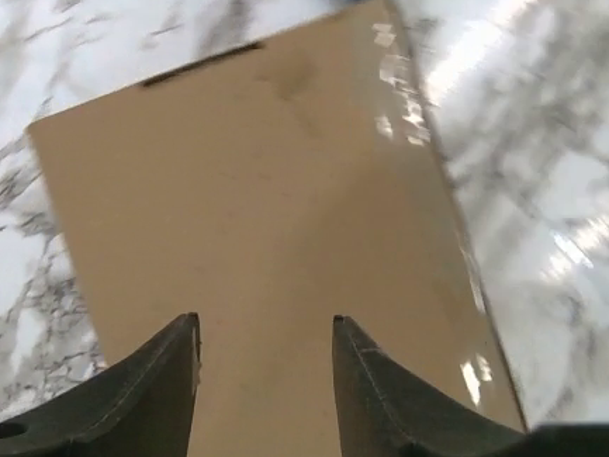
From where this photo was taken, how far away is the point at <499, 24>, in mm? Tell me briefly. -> The distance from the camera to the point at <499, 24> is 312 mm.
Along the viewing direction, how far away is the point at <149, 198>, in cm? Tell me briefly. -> The camera is separated from the point at <149, 198> by 26.0 cm.
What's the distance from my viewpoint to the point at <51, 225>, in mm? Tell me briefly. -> Looking through the camera, the point at <51, 225> is about 326 mm away.
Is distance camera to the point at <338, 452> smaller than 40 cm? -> Yes
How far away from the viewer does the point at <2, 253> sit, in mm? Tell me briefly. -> In camera coordinates, the point at <2, 253> has a depth of 328 mm.
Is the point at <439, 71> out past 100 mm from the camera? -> Yes
